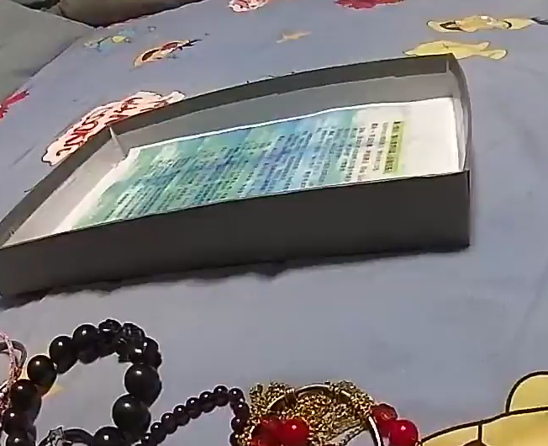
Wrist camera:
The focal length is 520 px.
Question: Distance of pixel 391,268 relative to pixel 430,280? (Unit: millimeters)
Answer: 19 mm

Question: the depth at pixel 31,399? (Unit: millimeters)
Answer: 218 mm

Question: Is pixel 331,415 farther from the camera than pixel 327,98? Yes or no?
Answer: no

